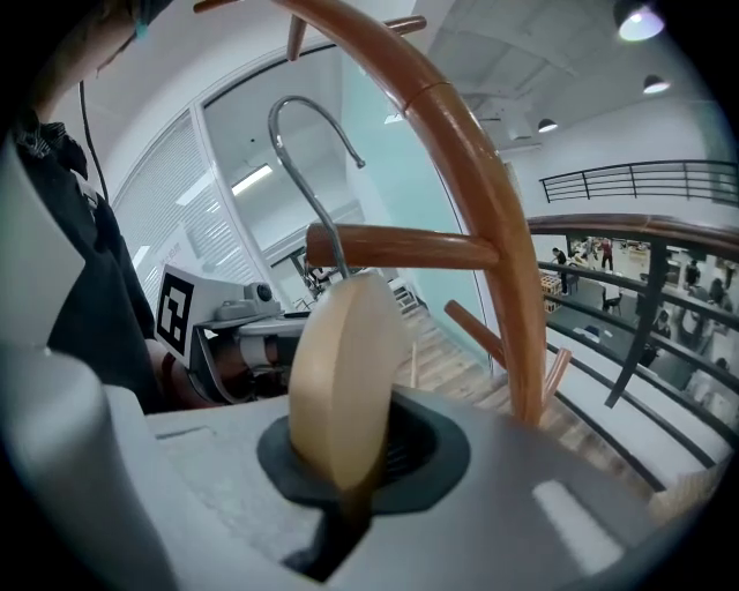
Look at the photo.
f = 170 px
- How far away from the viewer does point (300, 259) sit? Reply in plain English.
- I'd say 352.5 cm.
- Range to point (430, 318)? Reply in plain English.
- 220.8 cm from the camera.
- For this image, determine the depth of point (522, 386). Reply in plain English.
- Estimated at 10.7 cm.
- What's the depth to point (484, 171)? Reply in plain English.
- It's roughly 6.2 cm from the lens.
